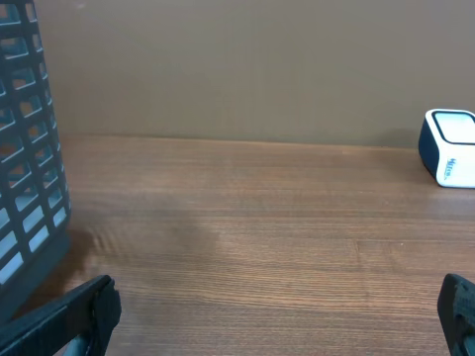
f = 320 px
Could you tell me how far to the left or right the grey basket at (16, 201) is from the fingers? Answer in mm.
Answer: left by 224 mm
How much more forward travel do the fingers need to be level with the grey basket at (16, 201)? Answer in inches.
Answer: 6.4 in
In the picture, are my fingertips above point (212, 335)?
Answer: yes
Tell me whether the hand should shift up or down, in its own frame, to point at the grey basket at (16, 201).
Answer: down
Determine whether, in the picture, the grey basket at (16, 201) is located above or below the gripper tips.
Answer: above
